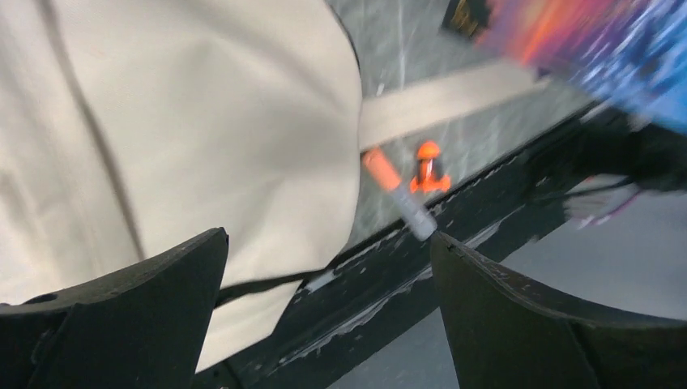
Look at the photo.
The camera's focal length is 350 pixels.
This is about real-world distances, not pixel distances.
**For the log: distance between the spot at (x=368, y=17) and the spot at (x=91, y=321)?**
~13.5 inches

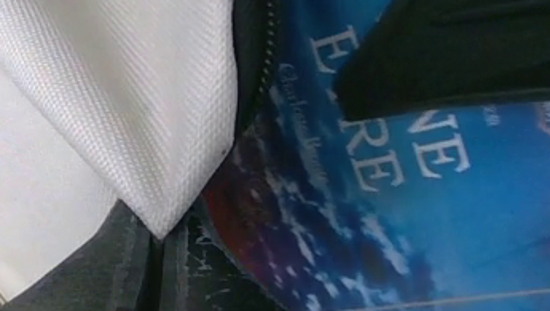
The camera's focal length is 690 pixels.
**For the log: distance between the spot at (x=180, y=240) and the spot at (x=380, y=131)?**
~4.4 inches

